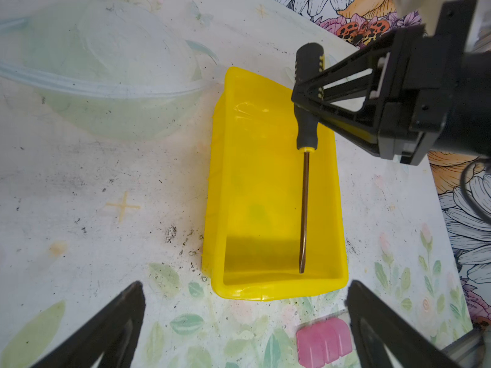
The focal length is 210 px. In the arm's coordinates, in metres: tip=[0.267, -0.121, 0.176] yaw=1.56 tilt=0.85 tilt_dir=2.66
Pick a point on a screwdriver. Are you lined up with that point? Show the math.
Screwdriver: at (310, 53)
Where the gripper would land, going straight down: (184, 262)
Offset right in the image ≈ 0.074 m
Offset up in the image ≈ 0.177 m
Image right, in the arm's axes = (cos(yaw), sin(yaw)) = (cos(1.56), sin(1.56)) = (0.011, 1.000)
Image up, in the arm's axes = (-sin(yaw), cos(yaw)) = (-1.000, 0.011)
Move = offset right × image right + offset up × image up = 0.074 × (0.011, 1.000) + 0.177 × (-1.000, 0.011) = (-0.176, 0.076) m
Target = tip + move = (0.267, -0.121) + (-0.176, 0.076) = (0.091, -0.045) m
Distance to move = √((-0.176)² + 0.076²) = 0.192 m
Lined up (within 0.02 m)? 0.192 ≥ 0.02, so no
